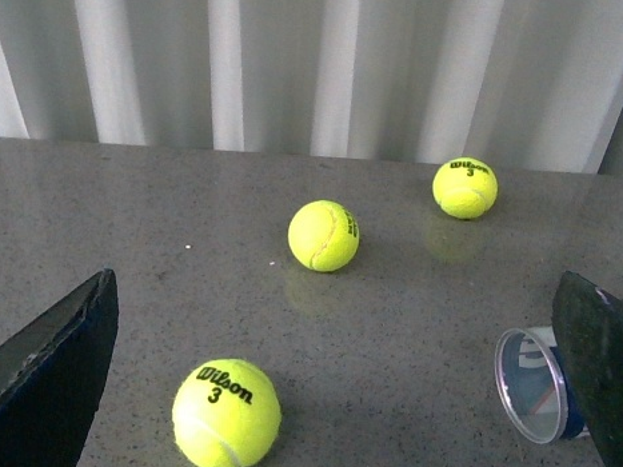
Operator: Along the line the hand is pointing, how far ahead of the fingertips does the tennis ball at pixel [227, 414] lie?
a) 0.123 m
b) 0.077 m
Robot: a)
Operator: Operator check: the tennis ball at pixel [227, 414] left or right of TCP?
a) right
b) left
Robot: b)
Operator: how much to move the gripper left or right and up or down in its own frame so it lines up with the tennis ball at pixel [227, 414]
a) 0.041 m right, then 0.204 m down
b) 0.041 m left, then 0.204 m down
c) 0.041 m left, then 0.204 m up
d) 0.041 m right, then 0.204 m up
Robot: b)
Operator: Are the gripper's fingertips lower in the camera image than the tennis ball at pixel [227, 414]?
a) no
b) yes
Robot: a)
